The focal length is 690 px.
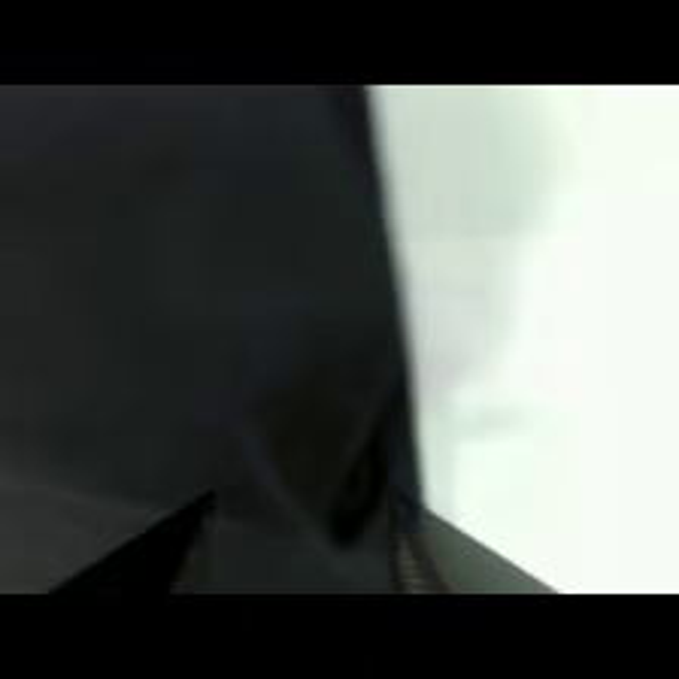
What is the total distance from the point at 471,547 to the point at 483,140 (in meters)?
0.085

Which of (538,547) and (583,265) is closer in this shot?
(583,265)

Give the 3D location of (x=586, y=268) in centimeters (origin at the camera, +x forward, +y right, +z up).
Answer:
(14.2, 6.0, 2.2)

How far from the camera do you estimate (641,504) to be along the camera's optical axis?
174mm

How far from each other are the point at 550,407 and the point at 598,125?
6.9cm

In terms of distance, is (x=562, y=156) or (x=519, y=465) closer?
(x=562, y=156)

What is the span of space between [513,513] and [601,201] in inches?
3.73

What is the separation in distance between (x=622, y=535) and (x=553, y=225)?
0.296ft

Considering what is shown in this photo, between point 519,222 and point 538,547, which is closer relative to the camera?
point 519,222

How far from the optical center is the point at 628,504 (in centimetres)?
17.7

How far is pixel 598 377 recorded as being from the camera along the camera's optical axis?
157 mm

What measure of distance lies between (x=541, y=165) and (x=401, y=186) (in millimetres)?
28

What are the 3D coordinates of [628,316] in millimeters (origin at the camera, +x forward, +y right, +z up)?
(145, 69, 13)

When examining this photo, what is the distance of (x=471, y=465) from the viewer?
0.189 metres

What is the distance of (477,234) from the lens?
0.147 meters

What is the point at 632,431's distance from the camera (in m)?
0.162

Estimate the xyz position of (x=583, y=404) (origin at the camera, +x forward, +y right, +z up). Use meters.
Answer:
(0.163, 0.068, -0.006)

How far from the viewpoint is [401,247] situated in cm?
15.4

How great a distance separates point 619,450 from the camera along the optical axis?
16.7 cm

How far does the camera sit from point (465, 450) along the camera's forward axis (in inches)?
7.36

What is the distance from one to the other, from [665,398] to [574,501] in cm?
4.0
